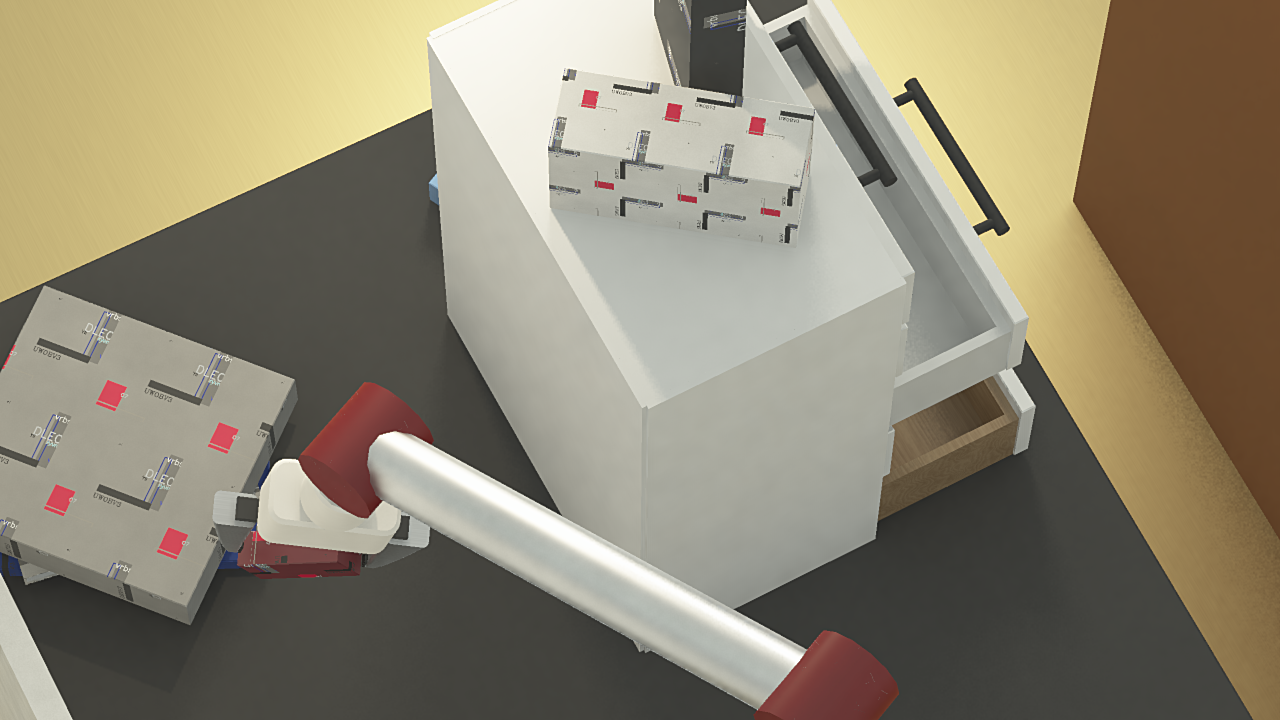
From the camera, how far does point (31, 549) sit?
144.49 inches

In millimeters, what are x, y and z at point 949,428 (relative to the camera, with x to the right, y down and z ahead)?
(237, 52, 3770)

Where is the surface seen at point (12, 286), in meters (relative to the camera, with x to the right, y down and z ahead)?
(-0.600, -0.070, 4.706)

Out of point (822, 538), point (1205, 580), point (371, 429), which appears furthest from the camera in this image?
point (1205, 580)

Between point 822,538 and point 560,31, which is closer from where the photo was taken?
point 560,31

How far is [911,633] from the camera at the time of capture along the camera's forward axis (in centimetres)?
370.9

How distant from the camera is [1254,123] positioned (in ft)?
13.669

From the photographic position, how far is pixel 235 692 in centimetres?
368.8

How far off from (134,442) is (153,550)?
0.089m

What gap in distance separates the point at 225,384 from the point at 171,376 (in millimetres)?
42

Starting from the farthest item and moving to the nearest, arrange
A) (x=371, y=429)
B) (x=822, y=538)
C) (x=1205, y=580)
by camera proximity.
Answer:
(x=1205, y=580), (x=822, y=538), (x=371, y=429)

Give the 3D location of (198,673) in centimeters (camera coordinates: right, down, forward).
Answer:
(-33.1, 23.5, 369.4)

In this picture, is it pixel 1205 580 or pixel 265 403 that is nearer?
pixel 265 403

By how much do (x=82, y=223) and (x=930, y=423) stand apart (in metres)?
1.238

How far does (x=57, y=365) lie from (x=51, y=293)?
6.1 centimetres

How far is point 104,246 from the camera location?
15.497 ft

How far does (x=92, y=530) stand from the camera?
12.045 feet

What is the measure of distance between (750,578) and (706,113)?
1.704 feet

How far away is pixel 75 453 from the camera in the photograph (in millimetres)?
3697

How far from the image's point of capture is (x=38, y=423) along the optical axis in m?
3.707

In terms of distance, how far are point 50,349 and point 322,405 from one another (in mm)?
214

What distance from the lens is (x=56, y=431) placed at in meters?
3.704

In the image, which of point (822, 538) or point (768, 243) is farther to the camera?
point (822, 538)
